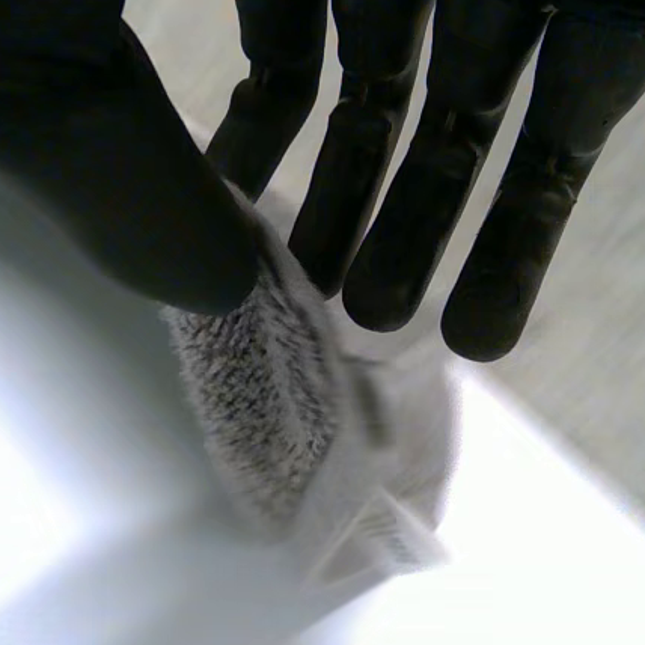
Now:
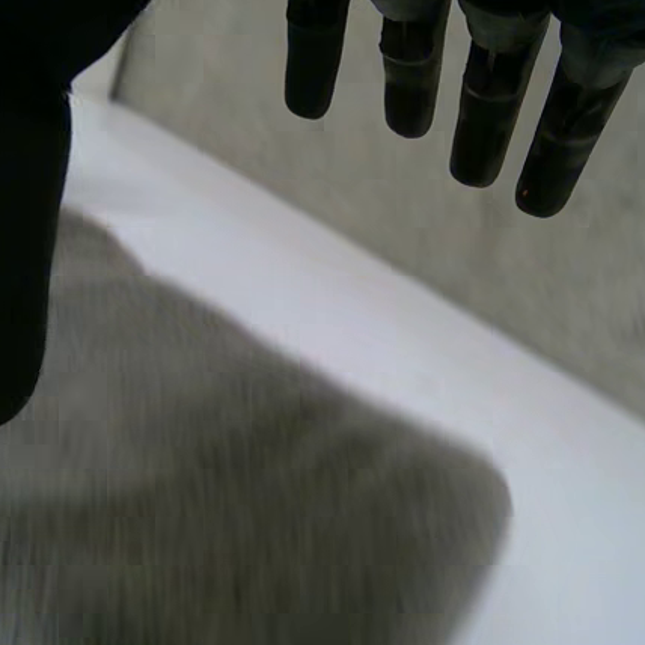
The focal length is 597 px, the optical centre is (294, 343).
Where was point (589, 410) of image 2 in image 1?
[466, 393]
